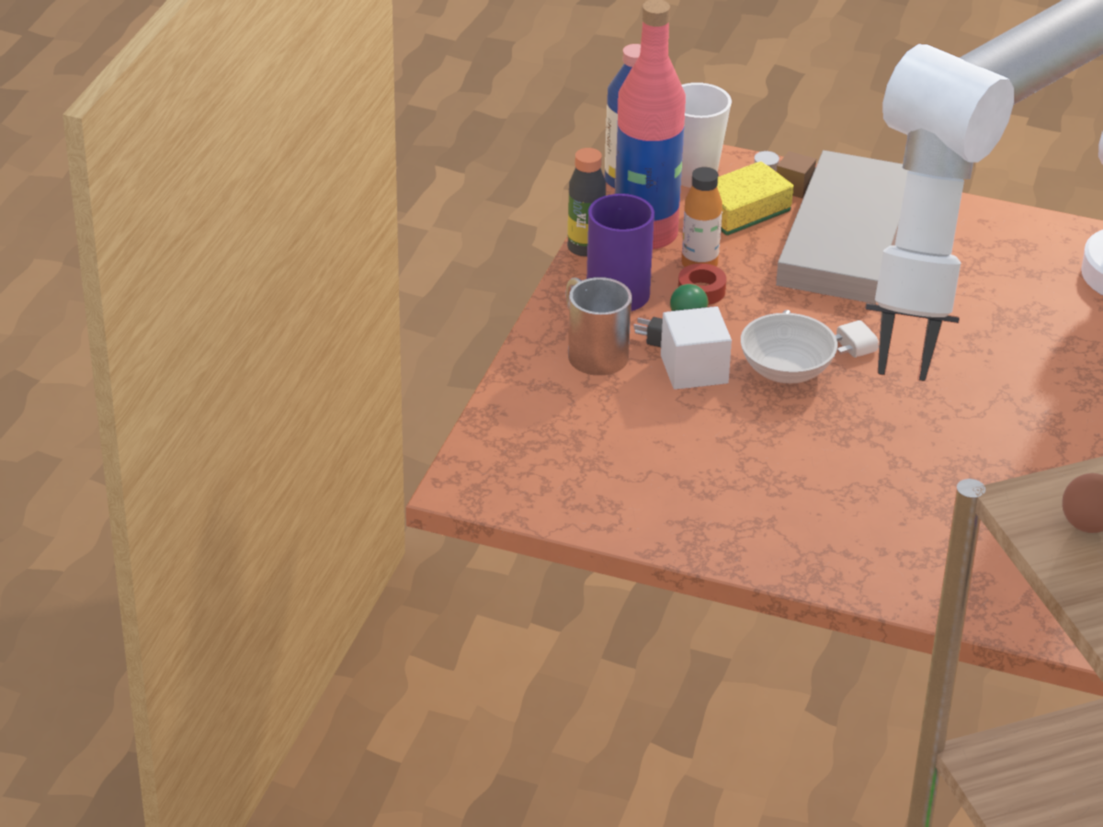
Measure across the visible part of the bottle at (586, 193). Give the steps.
Physical span ≈ 13.2 cm
Endpoints: (582, 256), (590, 147)
Span in pixels = √((590 - 582)² + (256 - 147)²) = 109 px
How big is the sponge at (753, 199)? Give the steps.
Physical span ≈ 7.2 cm
Endpoints: (741, 168), (762, 222)
Span in pixels = √((762 - 741)² + (222 - 168)²) = 58 px
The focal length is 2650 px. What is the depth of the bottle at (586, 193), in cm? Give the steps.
Distance from the camera = focal length · physical span / span in pixels = 2650 · 13.2 / 109 = 320.9 cm
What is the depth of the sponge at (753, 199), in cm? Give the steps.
Distance from the camera = focal length · physical span / span in pixels = 2650 · 7.2 / 58 = 329.0 cm
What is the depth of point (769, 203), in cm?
311.5
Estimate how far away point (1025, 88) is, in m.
2.626
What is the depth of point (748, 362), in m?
2.880
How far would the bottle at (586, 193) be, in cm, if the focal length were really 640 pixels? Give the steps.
Distance from the camera = focal length · physical span / span in pixels = 640 · 13.2 / 109 = 77.5 cm
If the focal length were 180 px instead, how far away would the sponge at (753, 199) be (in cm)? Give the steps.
Distance from the camera = focal length · physical span / span in pixels = 180 · 7.2 / 58 = 22.3 cm
